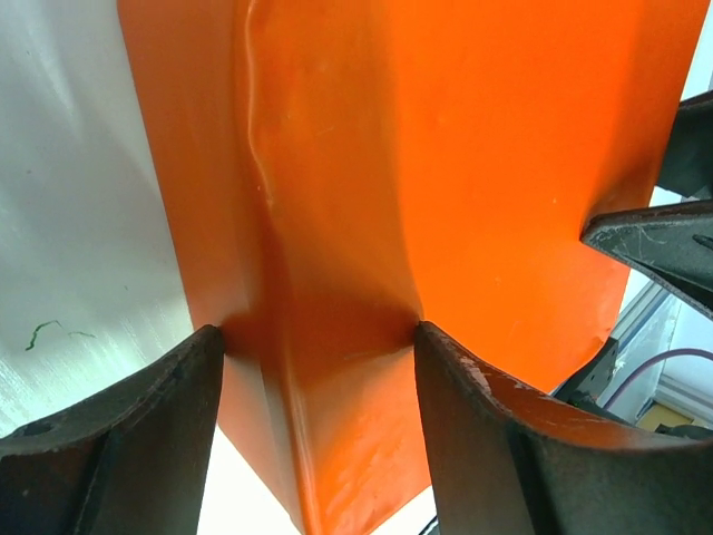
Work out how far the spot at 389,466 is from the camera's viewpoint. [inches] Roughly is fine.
6 in.
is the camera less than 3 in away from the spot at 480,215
no
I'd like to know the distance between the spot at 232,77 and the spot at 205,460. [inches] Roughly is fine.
Estimated: 4 in.
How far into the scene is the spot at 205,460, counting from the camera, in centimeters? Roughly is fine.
Estimated at 12 cm.
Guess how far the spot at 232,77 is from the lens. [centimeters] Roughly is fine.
I'd say 9 cm.
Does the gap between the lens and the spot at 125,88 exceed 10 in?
no
